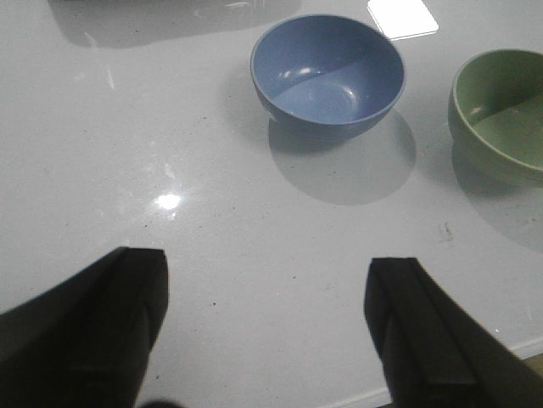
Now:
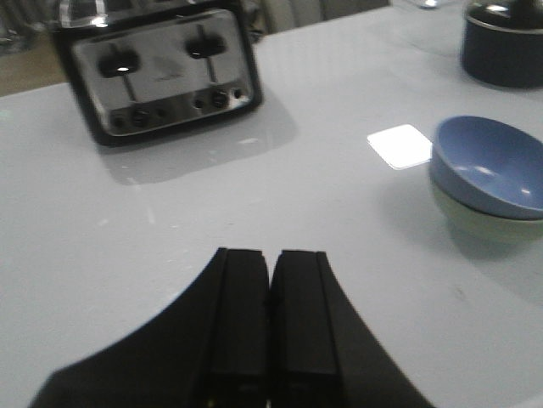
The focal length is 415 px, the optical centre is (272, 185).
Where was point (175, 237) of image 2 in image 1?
[139, 124]
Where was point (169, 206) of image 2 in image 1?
[133, 83]
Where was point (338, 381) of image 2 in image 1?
on the gripper
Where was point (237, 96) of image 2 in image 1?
out of view
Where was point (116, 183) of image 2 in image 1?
[69, 40]
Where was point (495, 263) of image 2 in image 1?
[493, 202]
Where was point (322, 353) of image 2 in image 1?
on the gripper
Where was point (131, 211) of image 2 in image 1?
[86, 82]
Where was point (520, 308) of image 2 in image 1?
[507, 257]
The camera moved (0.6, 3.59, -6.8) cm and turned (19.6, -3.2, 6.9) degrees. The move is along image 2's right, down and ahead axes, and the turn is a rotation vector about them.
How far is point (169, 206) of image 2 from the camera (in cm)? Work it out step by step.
In image 1: (133, 83)
Lens distortion: small
With the camera's turn undone = (133, 83) rotated by (-19.6, 3.2, -6.9) degrees = (158, 243)
Shift in y = 243 - 206 = 37 px
Pixels from centre = 243 - 185 = 58 px
Depth = (focal length · move down - pixels from centre · move ahead) / shift = (415 · 3.59 - 58 · (-6.8)) / 37 = (1489.85 - (-394.4)) / 37 = 1884.25 / 37 = 50.9 cm
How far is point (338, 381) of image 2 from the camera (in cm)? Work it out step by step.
In image 1: it moves with the camera, so can't triangulate
Depth by eye ≈ 7.0 cm
